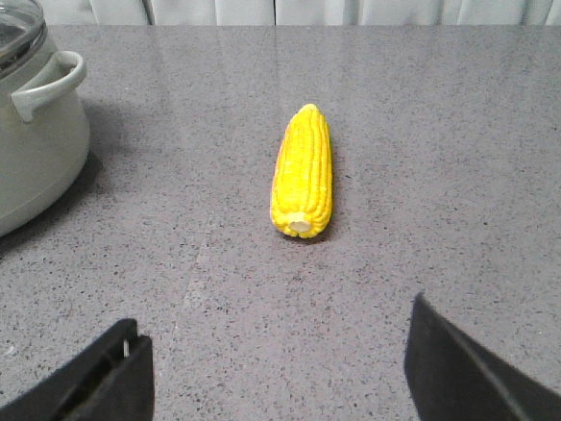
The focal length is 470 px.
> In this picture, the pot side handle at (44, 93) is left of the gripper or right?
From what I can see, left.
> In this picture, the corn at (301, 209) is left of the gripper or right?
From what I can see, right.
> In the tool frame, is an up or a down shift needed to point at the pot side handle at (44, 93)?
You'd move up.
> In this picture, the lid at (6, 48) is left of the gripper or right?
From what I can see, left.
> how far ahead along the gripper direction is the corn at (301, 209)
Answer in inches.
Around 10.1 inches to go.
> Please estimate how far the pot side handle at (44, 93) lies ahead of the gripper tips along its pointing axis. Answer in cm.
Approx. 26.8 centimeters.
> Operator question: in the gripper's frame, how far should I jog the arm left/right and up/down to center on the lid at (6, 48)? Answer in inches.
Shift 7.8 inches left and 2.6 inches up.
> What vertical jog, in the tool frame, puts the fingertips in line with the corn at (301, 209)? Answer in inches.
The gripper should go 2.1 inches down.
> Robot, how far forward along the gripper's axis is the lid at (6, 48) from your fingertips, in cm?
Around 27.7 centimeters to go.
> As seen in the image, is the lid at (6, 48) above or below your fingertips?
In the image, the lid at (6, 48) is above the fingertips.
